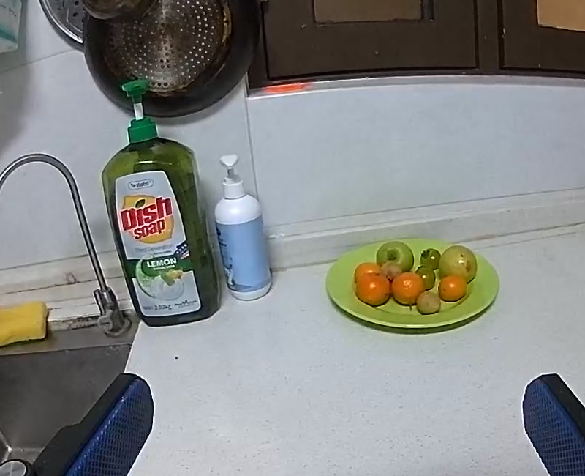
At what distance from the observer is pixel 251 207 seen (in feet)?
1.80

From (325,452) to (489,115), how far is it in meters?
0.53

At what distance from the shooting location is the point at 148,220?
490 mm

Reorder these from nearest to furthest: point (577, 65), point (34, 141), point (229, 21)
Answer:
point (229, 21) → point (34, 141) → point (577, 65)

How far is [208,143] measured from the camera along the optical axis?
594mm

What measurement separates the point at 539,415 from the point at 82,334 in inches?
24.03

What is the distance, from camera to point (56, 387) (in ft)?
1.64

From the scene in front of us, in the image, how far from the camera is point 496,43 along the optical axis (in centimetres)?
63.3

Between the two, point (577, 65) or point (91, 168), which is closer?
point (91, 168)

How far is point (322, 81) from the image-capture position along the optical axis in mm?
627

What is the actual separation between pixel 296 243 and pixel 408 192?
18.3cm

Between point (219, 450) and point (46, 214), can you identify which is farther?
point (46, 214)

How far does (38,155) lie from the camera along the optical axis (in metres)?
0.45

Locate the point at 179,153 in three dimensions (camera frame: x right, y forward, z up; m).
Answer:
(-0.130, 0.498, 0.096)

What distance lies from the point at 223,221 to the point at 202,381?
0.636 ft

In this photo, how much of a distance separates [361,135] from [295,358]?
0.32m

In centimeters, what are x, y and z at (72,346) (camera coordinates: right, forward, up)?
(-30.8, 55.7, -14.5)

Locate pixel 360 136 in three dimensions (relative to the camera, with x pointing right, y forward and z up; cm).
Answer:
(9.3, 61.1, 14.2)

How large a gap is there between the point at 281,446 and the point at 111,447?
300 mm

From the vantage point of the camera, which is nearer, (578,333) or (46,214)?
(578,333)

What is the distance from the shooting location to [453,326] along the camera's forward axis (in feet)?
1.58

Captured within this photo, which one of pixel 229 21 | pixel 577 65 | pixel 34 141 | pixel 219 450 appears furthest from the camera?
pixel 577 65

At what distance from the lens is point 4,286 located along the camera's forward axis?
62.9 centimetres
